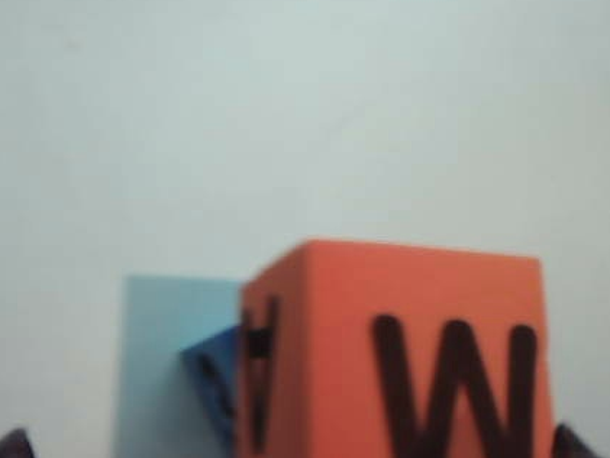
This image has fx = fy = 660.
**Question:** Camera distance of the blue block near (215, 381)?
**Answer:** 179 millimetres or so.

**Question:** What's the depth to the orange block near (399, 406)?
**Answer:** Somewhere near 113 millimetres.

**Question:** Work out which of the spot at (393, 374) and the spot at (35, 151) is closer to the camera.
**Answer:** I'd say the spot at (393, 374).

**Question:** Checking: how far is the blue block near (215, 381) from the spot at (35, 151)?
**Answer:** Estimated: 87 millimetres.

